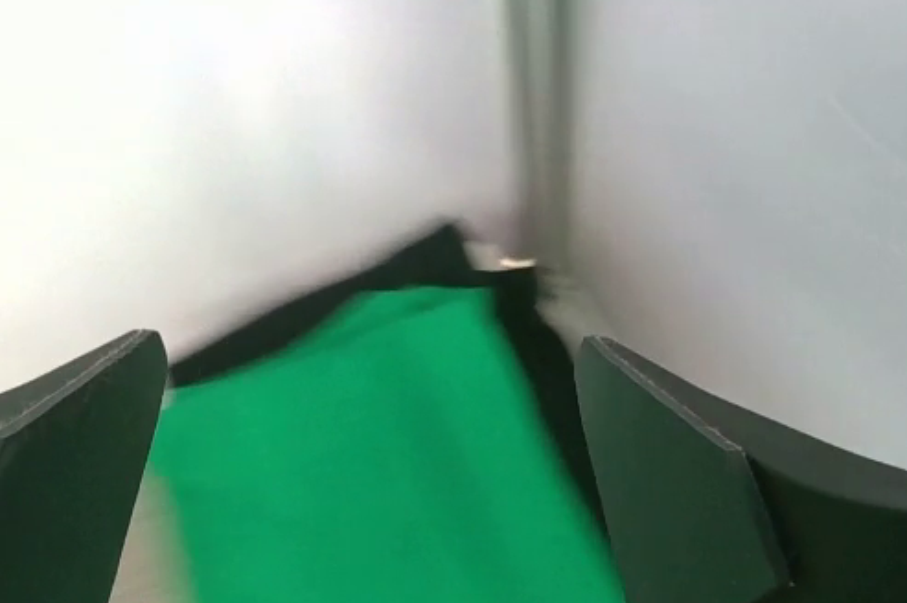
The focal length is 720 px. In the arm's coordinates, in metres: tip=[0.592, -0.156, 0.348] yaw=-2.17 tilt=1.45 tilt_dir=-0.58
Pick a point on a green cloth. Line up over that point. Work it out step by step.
Green cloth: at (394, 550)
Spot straight below the gripper: (473, 567)
Offset right in the picture ~ -0.036 m
Offset up in the picture ~ 0.009 m
Picture right, in the arm's axes = (cos(yaw), sin(yaw)) = (cos(-2.17), sin(-2.17)) = (-0.564, -0.826)
Picture up, in the arm's axes = (-sin(yaw), cos(yaw)) = (0.826, -0.564)
Move = offset right * picture right + offset up * picture up = -0.036 * (-0.564, -0.826) + 0.009 * (0.826, -0.564) = (0.028, 0.025) m
Goal = tip + move = (0.592, -0.156) + (0.028, 0.025) = (0.620, -0.131) m
Length of the move = sqrt(0.028**2 + 0.025**2) = 0.038 m
Lined up before moving (within 0.02 m)? 0.038 >= 0.02, so no
